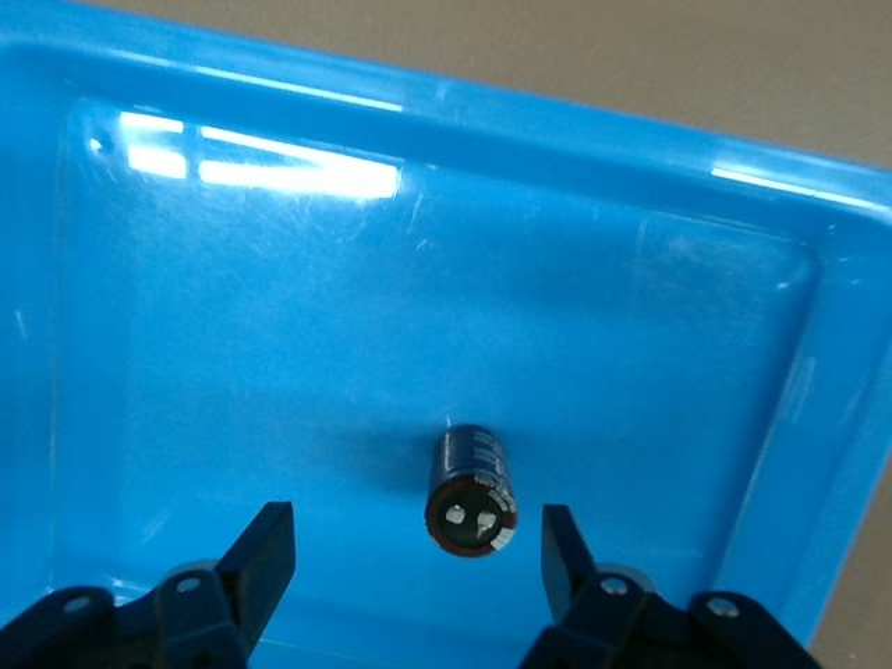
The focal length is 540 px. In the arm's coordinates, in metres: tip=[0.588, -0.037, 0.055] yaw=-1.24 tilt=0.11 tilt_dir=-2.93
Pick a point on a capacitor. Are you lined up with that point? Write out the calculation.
Capacitor: pixel (471, 508)
Going straight down, the gripper lands at: (426, 465)
Offset right in the picture ≈ 0.017 m
Offset up in the picture ≈ 0.007 m, after correcting for the viewing angle (in raw pixels, the point is below the landing spot)
Picture right, in the arm's axes = (cos(yaw), sin(yaw)) = (cos(-1.24), sin(-1.24)) = (0.325, -0.946)
Picture up, in the arm's axes = (-sin(yaw), cos(yaw)) = (0.946, 0.325)
Move = offset right · picture right + offset up · picture up = 0.017 · (0.325, -0.946) + 0.007 · (0.946, 0.325) = (0.012, -0.014) m
Target = tip + move = (0.588, -0.037) + (0.012, -0.014) = (0.600, -0.051) m
Length of the move = √(0.012² + (-0.014)²) = 0.018 m
Lined up (within 0.02 m)? 0.018 < 0.02, so yes
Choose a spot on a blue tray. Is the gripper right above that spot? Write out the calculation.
Blue tray: pixel (286, 264)
Going straight down, the gripper lands at: (426, 465)
Offset right in the picture ≈ -0.051 m
Offset up in the picture ≈ 0.082 m
Picture right, in the arm's axes = (cos(yaw), sin(yaw)) = (cos(-1.24), sin(-1.24)) = (0.325, -0.946)
Picture up, in the arm's axes = (-sin(yaw), cos(yaw)) = (0.946, 0.325)
Move = offset right · picture right + offset up · picture up = -0.051 · (0.325, -0.946) + 0.082 · (0.946, 0.325) = (0.061, 0.075) m
Target = tip + move = (0.588, -0.037) + (0.061, 0.075) = (0.649, 0.038) m
Length of the move = √(0.061² + 0.075²) = 0.097 m
Lined up (within 0.02 m)? 0.097 ≥ 0.02, so no
